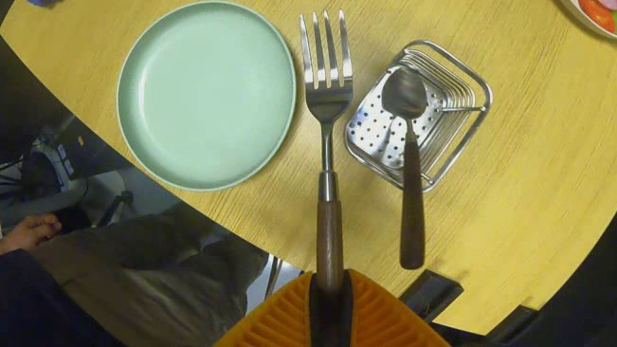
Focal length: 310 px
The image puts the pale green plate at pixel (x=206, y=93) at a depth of 30.2 cm.
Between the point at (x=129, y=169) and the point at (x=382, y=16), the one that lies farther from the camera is the point at (x=129, y=169).
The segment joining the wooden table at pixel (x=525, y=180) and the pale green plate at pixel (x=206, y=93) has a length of 35.4 cm.
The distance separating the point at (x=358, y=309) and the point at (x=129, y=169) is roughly 125.5 cm.
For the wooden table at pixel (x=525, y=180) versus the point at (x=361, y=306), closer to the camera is the point at (x=361, y=306).
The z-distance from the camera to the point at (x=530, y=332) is 30.2 cm.
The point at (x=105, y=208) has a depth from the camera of 115.4 cm.
